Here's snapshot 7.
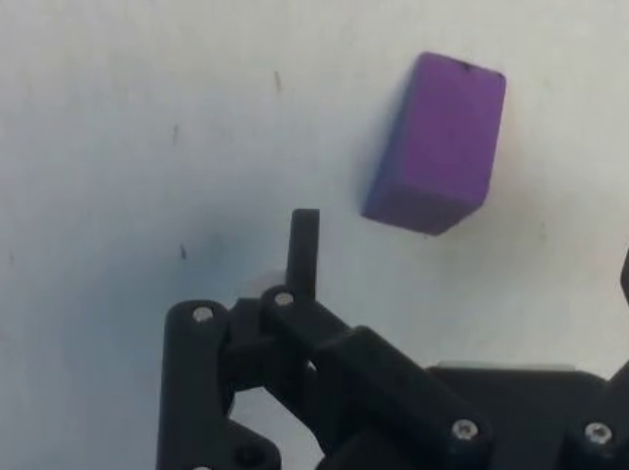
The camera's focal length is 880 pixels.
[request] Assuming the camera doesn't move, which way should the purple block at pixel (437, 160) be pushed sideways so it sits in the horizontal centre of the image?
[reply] Left
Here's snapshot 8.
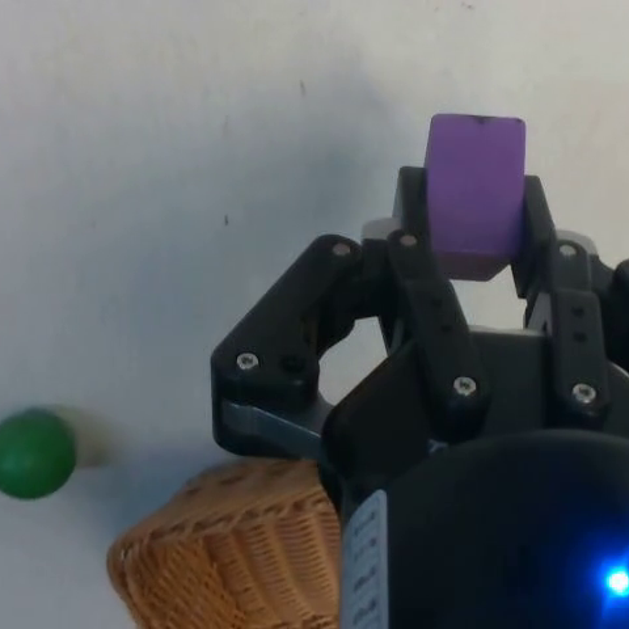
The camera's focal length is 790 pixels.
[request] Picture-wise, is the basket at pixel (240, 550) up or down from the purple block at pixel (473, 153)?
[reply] Down
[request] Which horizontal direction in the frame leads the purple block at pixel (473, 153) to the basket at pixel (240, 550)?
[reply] Left
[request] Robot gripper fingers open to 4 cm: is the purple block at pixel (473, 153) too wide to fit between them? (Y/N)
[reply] N
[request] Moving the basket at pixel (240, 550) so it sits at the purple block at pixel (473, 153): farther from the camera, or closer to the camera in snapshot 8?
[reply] Closer
